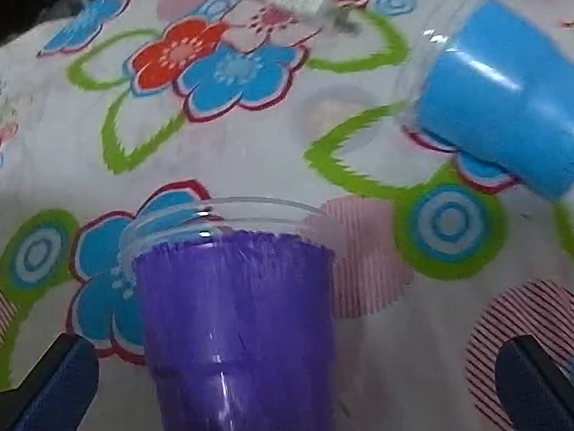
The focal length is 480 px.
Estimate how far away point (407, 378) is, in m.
0.17
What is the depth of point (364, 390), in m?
0.17
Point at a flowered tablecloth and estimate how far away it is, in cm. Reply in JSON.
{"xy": [457, 333], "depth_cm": 17.1}
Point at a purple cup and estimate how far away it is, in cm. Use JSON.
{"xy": [237, 356], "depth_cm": 12.2}
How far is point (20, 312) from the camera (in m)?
0.21
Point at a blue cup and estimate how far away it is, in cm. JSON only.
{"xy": [508, 105], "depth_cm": 16.4}
